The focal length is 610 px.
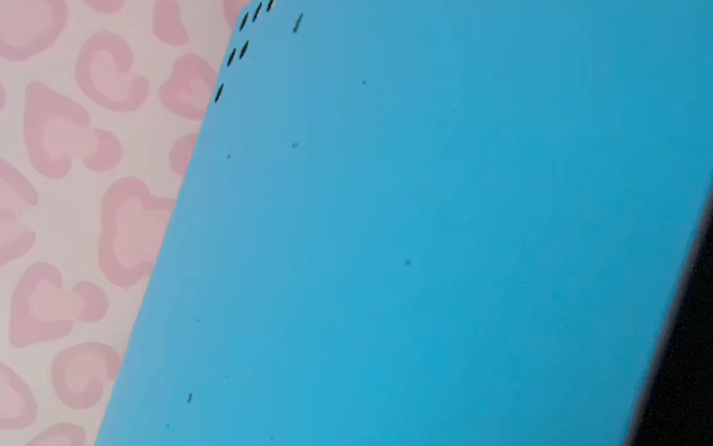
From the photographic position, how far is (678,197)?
2.79 inches

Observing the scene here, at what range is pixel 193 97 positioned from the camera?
1.901ft

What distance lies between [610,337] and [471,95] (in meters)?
0.053

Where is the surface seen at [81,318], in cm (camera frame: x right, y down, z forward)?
(-24.2, 8.2, 54.2)

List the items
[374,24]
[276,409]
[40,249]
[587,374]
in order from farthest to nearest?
[40,249]
[374,24]
[276,409]
[587,374]

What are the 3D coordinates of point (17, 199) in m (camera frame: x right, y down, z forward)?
(-0.279, -0.014, 0.521)

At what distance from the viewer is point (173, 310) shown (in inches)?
8.13

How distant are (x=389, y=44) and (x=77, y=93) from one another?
46.5cm

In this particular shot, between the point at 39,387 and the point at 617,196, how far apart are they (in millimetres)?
564

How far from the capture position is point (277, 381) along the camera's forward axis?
0.432ft

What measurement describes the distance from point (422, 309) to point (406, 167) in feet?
0.100

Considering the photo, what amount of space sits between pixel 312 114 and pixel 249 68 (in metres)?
0.070

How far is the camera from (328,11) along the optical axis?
0.598 ft

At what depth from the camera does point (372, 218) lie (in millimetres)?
123

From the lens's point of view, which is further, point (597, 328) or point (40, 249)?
point (40, 249)

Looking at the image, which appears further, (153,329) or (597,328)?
(153,329)

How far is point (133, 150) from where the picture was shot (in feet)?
1.833

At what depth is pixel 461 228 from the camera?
9.9 cm

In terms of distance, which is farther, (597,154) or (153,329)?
(153,329)

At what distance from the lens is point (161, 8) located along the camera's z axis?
566mm

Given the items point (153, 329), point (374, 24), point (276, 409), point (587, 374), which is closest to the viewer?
point (587, 374)

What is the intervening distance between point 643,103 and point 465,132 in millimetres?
33

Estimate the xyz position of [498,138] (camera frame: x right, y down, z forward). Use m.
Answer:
(0.023, -0.012, 0.100)
